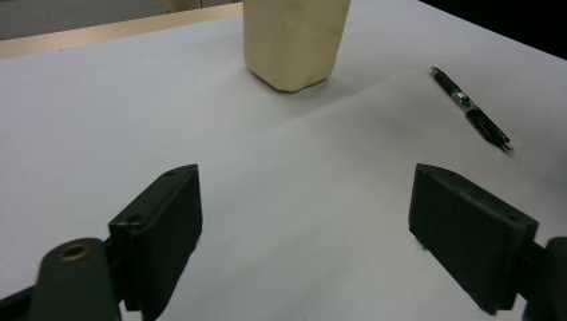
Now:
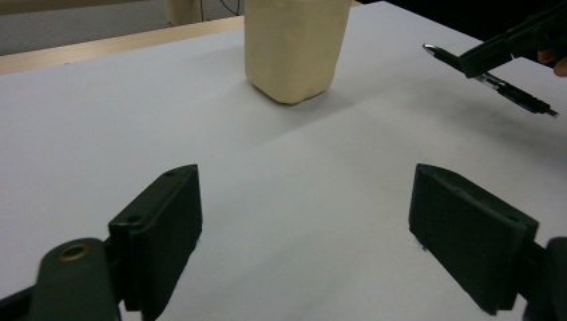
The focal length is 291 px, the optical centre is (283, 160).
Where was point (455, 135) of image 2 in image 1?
[458, 125]
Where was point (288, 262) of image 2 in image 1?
[287, 253]
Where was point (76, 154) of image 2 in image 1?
[72, 143]
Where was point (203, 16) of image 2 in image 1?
[202, 3]
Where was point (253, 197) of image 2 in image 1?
[252, 187]
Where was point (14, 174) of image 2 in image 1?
[8, 163]
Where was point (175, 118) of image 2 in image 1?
[173, 106]
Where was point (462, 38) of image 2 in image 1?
[469, 27]
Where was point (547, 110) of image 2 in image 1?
moved
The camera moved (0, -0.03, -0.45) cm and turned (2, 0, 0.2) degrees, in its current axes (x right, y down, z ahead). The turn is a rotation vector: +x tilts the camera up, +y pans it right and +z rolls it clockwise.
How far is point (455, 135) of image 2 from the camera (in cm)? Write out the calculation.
Match in image 1: (458, 125)
Lens distortion: small
Without the rotation = (458, 125) rotated by (-2, 0, -0.2) degrees = (457, 135)
Parallax in x = 457 - 455 = 2 px, too small to triangulate
Depth ≈ 31.5 cm
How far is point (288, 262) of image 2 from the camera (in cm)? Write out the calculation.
Match in image 1: (287, 253)
Lens distortion: small
Without the rotation = (287, 253) rotated by (-2, 0, -0.2) degrees = (287, 264)
Parallax in y = 264 - 262 = 2 px, too small to triangulate
Depth ≈ 19.7 cm
